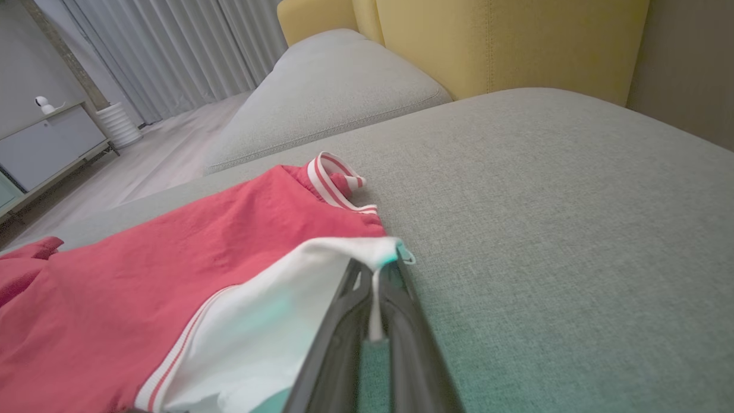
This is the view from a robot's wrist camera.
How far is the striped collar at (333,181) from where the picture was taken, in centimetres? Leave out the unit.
23.9
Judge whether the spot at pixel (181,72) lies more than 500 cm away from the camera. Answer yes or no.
No.
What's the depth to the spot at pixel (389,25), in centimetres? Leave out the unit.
120.4
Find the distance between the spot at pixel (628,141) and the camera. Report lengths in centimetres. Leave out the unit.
24.3
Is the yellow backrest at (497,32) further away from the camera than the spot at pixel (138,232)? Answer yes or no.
Yes.
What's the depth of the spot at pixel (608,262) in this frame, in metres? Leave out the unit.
0.157
